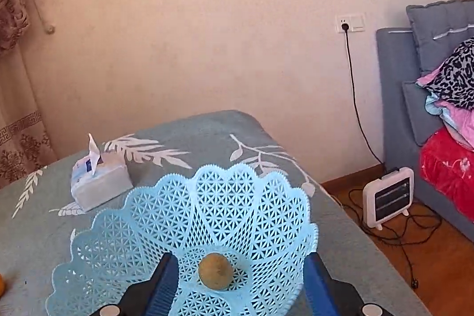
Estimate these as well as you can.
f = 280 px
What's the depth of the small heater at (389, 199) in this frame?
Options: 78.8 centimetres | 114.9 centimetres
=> 114.9 centimetres
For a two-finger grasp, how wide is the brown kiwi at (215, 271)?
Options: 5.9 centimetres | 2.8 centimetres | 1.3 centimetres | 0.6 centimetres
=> 2.8 centimetres
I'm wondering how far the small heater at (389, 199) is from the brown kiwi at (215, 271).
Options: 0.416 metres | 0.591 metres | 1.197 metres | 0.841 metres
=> 1.197 metres
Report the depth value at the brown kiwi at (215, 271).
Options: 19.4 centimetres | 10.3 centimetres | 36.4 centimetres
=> 19.4 centimetres
